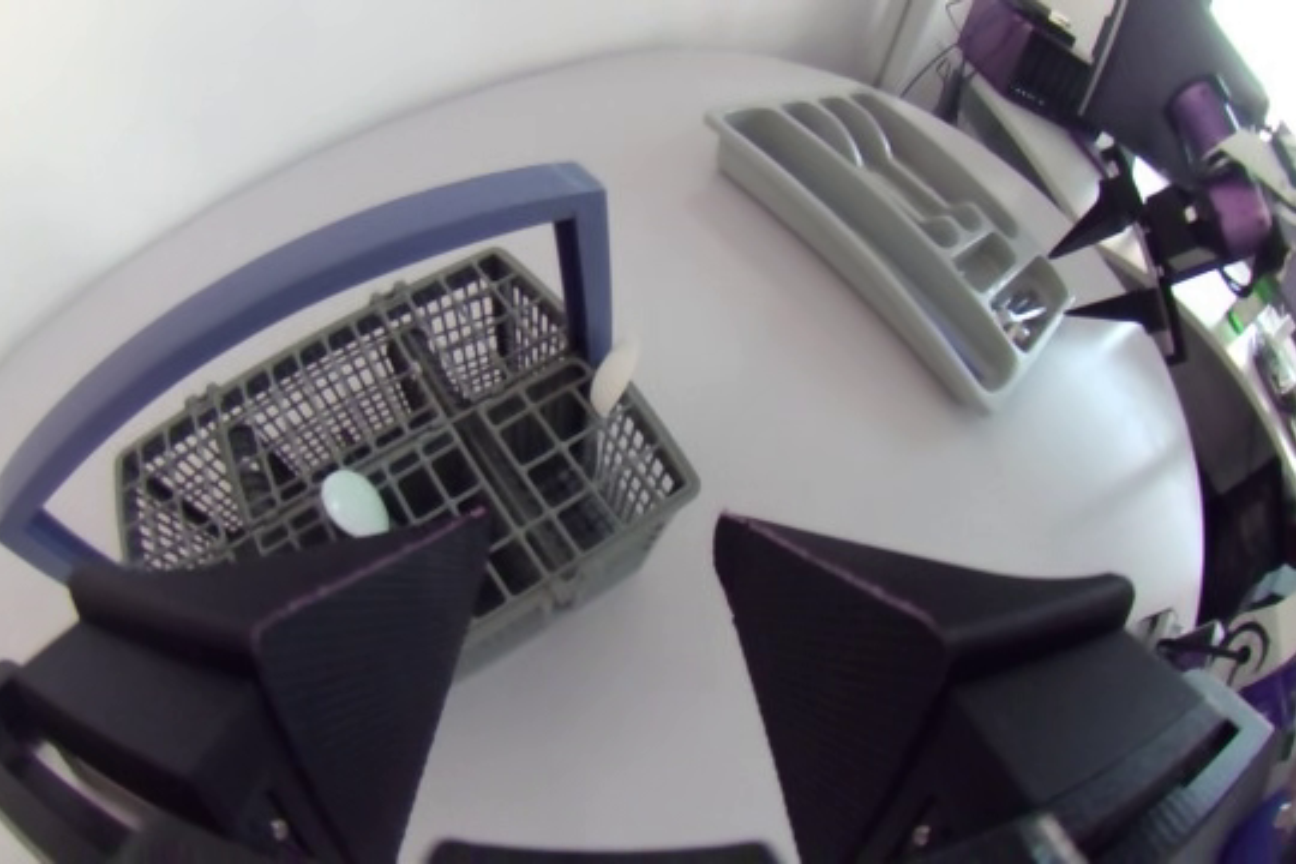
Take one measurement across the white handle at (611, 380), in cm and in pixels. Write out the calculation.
Physical size ≈ 2.8 cm
Opposite edges: (596, 412), (630, 343)
Size in the image = sqrt((630 - 596)^2 + (412 - 343)^2) = 77 px
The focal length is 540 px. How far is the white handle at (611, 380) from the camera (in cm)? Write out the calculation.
Depth = focal length * physical size / size in the image = 540 * 2.8 / 77 = 19.6 cm
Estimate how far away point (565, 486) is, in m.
0.194
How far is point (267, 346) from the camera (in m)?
0.350
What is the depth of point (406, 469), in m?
0.184
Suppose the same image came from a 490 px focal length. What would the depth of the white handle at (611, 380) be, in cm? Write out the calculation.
Depth = focal length * physical size / size in the image = 490 * 2.8 / 77 = 17.8 cm
